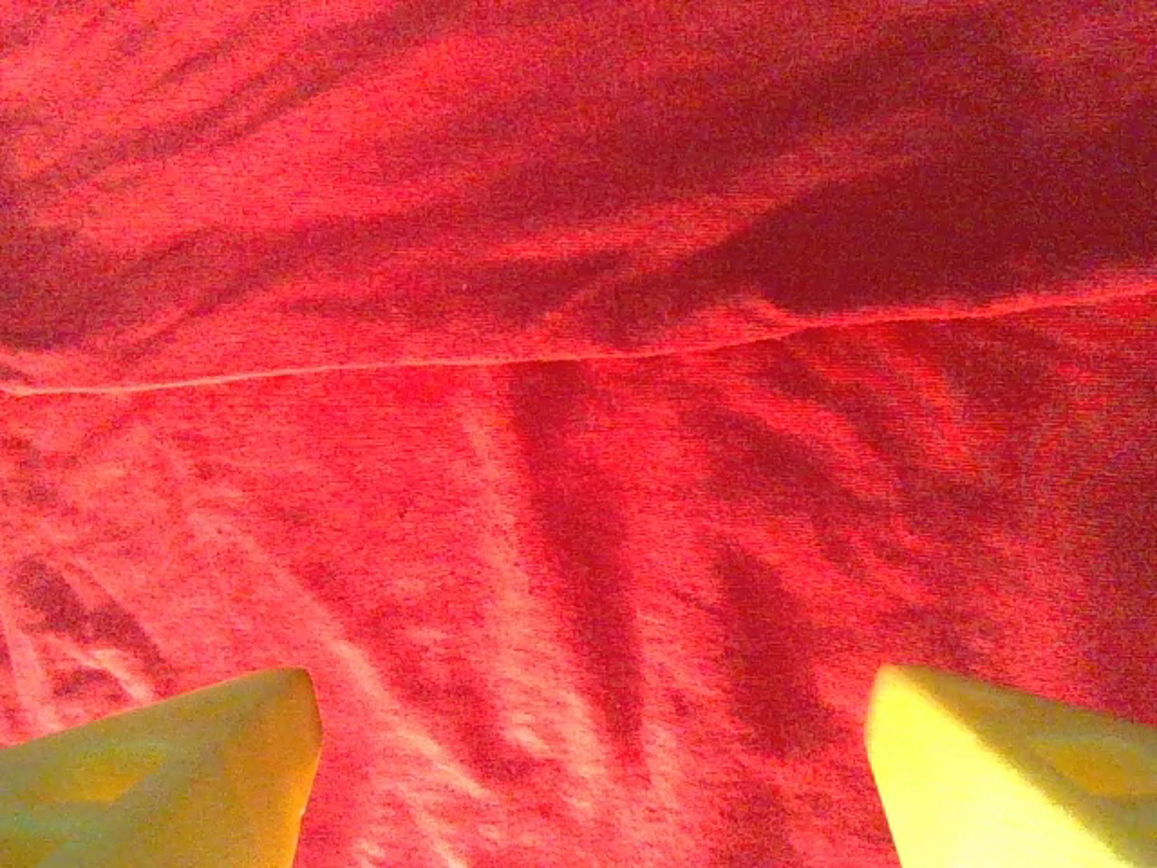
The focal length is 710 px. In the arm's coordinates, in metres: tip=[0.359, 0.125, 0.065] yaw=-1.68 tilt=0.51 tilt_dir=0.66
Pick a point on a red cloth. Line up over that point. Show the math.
Red cloth: pixel (592, 378)
Going straight down, the gripper lands at: (683, 591)
Error right in the image ~ -0.018 m
Error up in the image ~ 0.042 m
Image right, in the arm's axes = (cos(yaw), sin(yaw)) = (cos(-1.68), sin(-1.68)) = (-0.109, -0.994)
Image up, in the arm's axes = (-sin(yaw), cos(yaw)) = (0.994, -0.109)
Move = error right * image right + error up * image up = -0.018 * (-0.109, -0.994) + 0.042 * (0.994, -0.109) = (0.044, 0.013) m
New position = tip + move = (0.359, 0.125) + (0.044, 0.013) = (0.403, 0.138) m
Length of the move = sqrt(0.044**2 + 0.013**2) = 0.046 m
Already lined up (within 0.02 m)? 0.046 >= 0.02, so no
